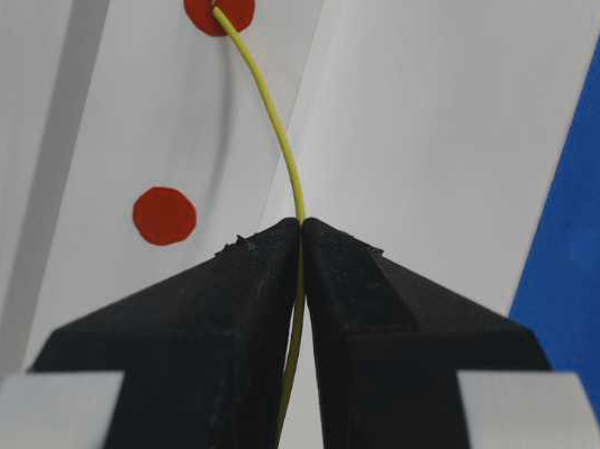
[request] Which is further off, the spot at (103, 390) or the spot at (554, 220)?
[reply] The more distant is the spot at (554, 220).
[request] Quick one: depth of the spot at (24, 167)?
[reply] 21.4 centimeters from the camera.
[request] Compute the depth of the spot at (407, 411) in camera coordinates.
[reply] About 6.7 centimeters.
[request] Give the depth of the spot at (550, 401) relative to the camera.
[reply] It's 6.8 centimeters away.
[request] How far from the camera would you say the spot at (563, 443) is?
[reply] Roughly 6.4 centimeters from the viewpoint.
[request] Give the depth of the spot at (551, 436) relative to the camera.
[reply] Approximately 6.4 centimeters.
